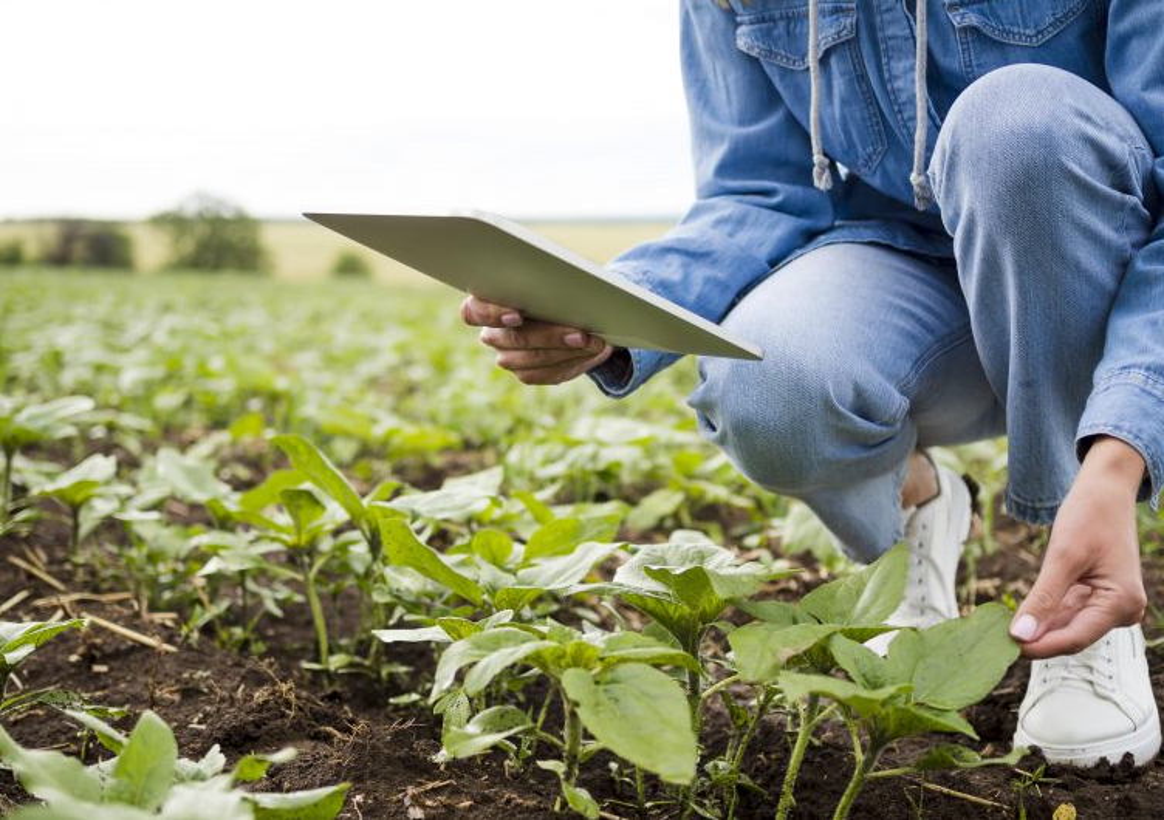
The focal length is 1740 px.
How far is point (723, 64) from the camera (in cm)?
126.3
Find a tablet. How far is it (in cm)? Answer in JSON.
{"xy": [536, 280], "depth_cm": 96.9}
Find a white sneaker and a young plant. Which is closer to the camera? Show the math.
White sneaker: at (932, 557), depth ≈ 123.3 cm
Young plant: at (585, 695), depth ≈ 82.7 cm
Depths: 82.7 < 123.3
Answer: young plant
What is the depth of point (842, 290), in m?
1.148
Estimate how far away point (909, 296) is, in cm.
117.5
